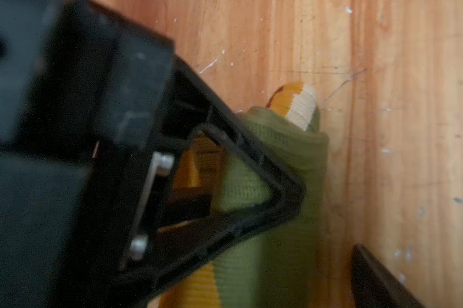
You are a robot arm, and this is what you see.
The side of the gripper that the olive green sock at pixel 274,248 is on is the right.
